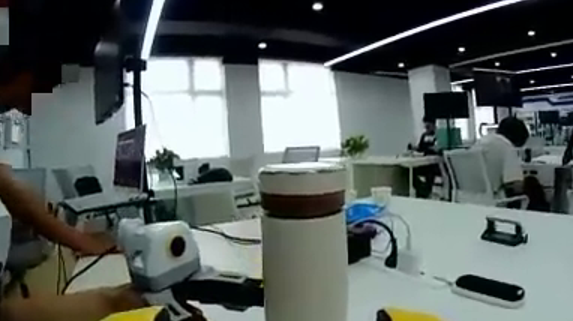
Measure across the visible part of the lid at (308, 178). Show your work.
Physical size ≈ 5.6 cm
Edge pixels: (258, 178), (345, 178)
Size in pixels = 345 - 258 = 87 px
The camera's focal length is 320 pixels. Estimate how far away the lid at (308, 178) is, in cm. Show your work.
Distance = focal length × physical size / size in pixels = 320 × 5.6 / 87 = 20.6 cm
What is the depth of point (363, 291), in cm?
47.9
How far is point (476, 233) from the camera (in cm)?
67.1
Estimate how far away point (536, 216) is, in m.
0.691
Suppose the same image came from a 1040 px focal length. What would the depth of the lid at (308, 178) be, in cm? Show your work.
Distance = focal length × physical size / size in pixels = 1040 × 5.6 / 87 = 66.9 cm
